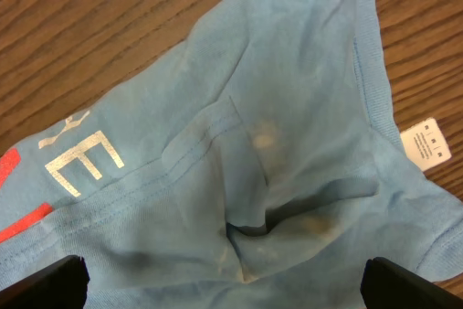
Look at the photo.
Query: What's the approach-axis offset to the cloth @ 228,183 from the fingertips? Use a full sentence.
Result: Along the tool axis, the cloth @ 228,183 sits beyond the tool tip by 66 mm.
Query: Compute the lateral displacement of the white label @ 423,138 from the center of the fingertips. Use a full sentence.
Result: With respect to the gripper tips, the lateral displacement of the white label @ 423,138 is 114 mm to the right.
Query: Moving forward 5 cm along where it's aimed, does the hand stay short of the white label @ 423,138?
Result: yes
